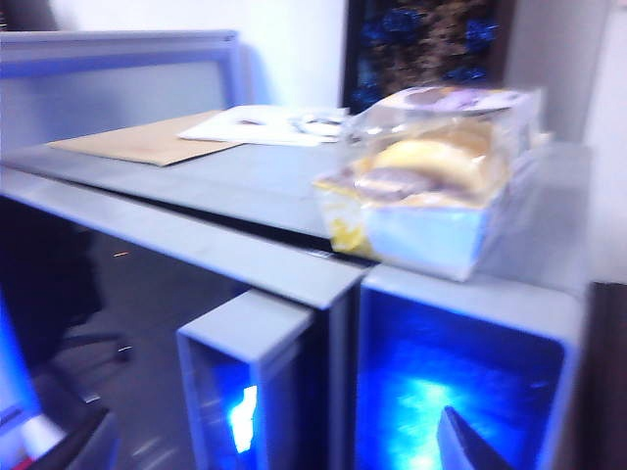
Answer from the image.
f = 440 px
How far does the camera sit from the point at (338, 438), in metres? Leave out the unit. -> 0.206
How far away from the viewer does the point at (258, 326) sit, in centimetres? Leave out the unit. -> 16.5
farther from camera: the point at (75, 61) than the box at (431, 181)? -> yes
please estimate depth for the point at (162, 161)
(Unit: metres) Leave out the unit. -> 0.345
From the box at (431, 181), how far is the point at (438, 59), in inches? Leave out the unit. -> 20.4
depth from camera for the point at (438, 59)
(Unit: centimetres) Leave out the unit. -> 62.2
